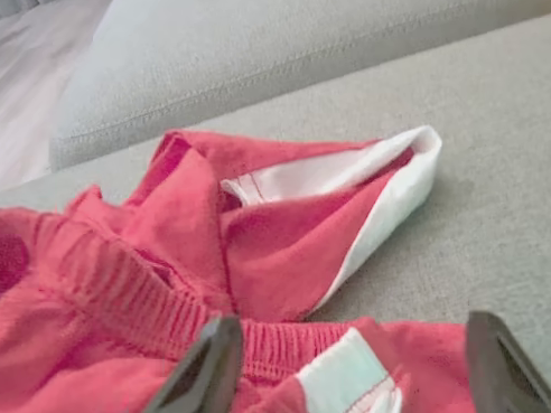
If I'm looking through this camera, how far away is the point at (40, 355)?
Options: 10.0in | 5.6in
5.6in

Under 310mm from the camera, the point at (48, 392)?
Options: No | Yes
Yes

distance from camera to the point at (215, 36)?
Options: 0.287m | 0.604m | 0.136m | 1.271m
0.604m

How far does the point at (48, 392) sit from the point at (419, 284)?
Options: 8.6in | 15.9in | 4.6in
4.6in

